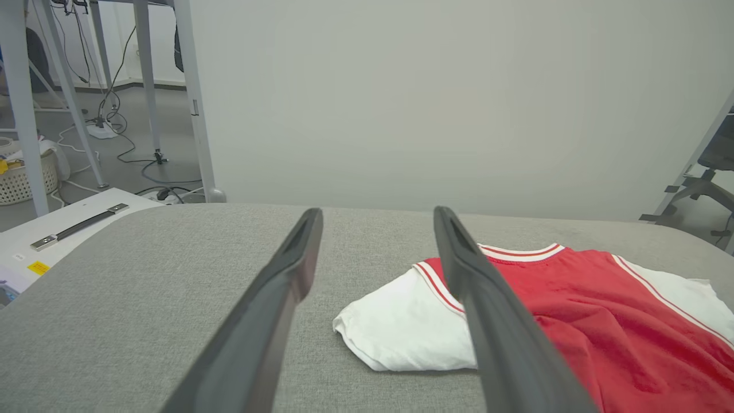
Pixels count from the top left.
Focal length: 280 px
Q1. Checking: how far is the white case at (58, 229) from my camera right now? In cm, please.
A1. 53.8

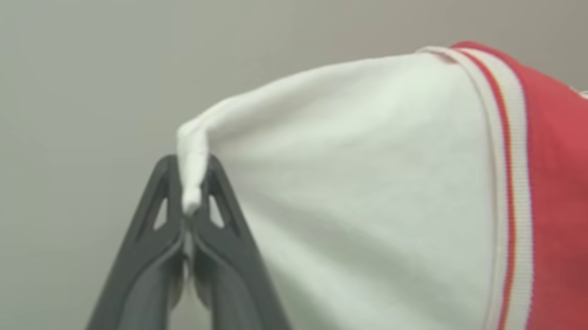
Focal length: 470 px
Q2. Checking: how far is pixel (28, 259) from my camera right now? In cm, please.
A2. 31.7

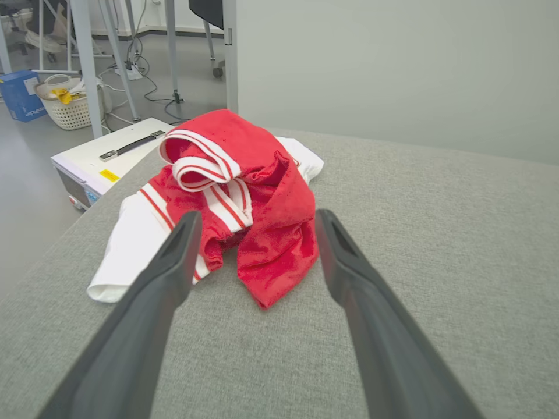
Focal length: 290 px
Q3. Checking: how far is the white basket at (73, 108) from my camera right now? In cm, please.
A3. 94.7

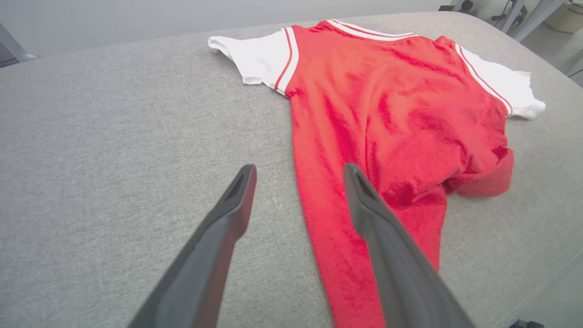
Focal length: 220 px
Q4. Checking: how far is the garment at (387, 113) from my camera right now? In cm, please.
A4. 24.1

